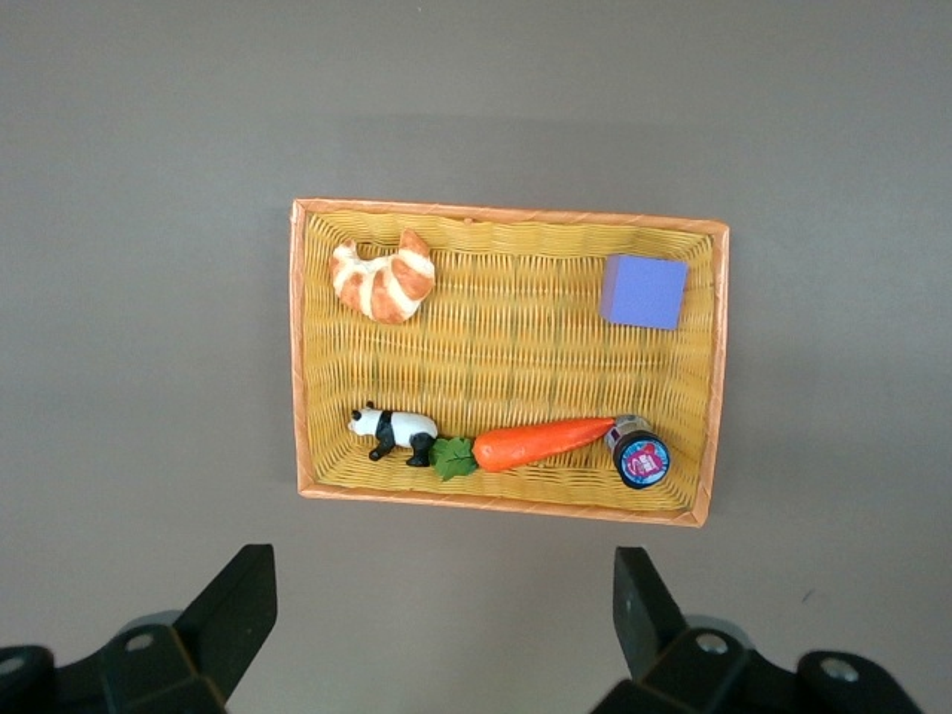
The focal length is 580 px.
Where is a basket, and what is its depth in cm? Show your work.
Location: (507, 345)
Edges: (292, 350), (723, 373)
Size in pixels = √((723 − 292)² + (373 − 350)²) = 432 px
Actual size ≈ 39.7 cm
Depth = focal length × actual size ÷ size in pixels = 580 × 39.7 ÷ 432 = 53.3 cm
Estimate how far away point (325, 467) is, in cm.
57.2
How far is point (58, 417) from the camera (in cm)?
62.5
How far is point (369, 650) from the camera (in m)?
0.644
